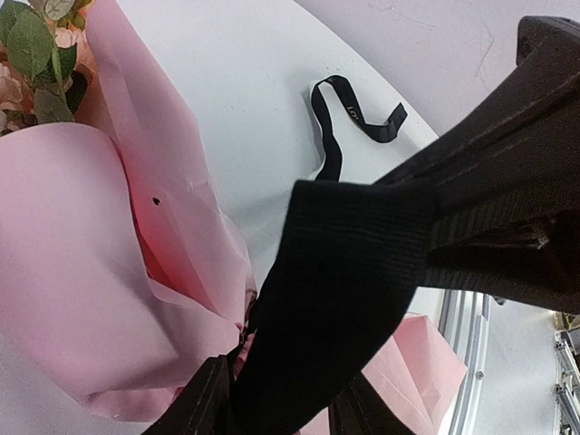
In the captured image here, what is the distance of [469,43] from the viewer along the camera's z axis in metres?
0.441

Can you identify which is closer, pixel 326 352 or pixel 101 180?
pixel 326 352

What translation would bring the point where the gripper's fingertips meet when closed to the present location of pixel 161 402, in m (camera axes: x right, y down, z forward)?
(-0.051, 0.028, 0.012)

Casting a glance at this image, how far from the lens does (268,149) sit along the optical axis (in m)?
0.284

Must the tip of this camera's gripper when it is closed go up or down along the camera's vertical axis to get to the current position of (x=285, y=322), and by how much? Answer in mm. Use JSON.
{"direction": "up", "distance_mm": 29}

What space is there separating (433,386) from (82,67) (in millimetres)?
314

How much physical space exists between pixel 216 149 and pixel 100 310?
0.189m

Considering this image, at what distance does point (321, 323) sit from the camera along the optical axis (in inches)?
2.29

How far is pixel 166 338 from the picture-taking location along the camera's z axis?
0.093 metres

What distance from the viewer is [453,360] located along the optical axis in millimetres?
165

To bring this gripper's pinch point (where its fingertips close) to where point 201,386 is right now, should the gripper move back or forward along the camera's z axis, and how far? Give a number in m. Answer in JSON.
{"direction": "back", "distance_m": 0.022}

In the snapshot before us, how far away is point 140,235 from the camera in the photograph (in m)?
0.121

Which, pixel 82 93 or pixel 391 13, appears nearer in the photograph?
pixel 82 93

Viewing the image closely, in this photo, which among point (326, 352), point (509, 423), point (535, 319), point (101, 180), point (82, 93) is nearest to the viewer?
point (326, 352)

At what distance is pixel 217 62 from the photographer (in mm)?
306

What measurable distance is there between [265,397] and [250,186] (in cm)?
19.7

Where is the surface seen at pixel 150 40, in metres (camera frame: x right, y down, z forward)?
(-0.138, -0.181, 0.271)

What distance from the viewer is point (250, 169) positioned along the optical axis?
261mm

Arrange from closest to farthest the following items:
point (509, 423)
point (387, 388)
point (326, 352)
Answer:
1. point (326, 352)
2. point (387, 388)
3. point (509, 423)

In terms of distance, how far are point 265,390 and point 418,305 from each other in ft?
0.910

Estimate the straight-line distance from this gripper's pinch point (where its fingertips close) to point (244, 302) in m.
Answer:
0.052

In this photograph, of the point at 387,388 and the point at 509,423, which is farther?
the point at 509,423

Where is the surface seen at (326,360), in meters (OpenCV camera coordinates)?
(0.010, 0.032, 0.061)

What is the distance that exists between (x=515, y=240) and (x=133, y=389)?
13.1cm

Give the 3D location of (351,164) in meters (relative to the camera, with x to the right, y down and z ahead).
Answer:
(0.078, -0.054, 0.340)

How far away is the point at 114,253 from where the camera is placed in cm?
8.6

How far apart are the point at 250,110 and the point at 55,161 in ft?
0.774
